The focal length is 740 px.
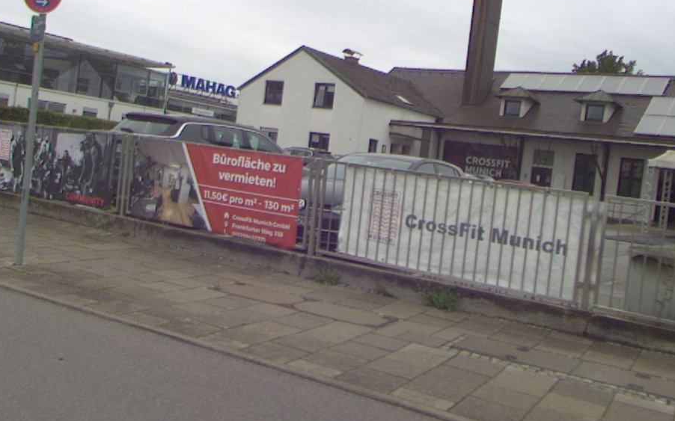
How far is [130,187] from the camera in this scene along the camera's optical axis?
30.2 ft

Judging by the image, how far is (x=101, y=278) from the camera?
6.75 meters

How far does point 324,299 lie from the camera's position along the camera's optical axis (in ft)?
22.8

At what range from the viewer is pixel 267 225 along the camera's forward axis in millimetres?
8164

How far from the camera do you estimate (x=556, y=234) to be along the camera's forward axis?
673 cm

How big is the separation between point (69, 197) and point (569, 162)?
125 ft

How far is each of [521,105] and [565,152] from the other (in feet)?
13.3

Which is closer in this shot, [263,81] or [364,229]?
[364,229]

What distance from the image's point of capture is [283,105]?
43574 millimetres

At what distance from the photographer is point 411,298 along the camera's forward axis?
7277mm

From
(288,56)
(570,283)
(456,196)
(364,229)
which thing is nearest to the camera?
(570,283)

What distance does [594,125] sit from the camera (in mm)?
43065

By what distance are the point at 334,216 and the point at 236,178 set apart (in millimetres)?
1337

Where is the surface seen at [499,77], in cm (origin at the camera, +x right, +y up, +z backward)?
(1115, 888, -5111)

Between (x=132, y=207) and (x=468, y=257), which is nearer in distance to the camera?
(x=468, y=257)

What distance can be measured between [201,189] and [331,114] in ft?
110

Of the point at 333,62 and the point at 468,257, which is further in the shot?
the point at 333,62

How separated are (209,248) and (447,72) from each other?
47.5 metres

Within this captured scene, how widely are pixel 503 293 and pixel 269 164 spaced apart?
2809mm

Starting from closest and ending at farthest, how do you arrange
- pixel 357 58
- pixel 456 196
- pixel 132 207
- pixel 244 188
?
pixel 456 196 → pixel 244 188 → pixel 132 207 → pixel 357 58

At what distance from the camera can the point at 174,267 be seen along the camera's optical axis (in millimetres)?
7633

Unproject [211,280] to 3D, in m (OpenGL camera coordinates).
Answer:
(-1.25, -0.66, -7.26)

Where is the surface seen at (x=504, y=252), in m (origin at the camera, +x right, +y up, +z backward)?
(1.53, -0.37, -6.93)
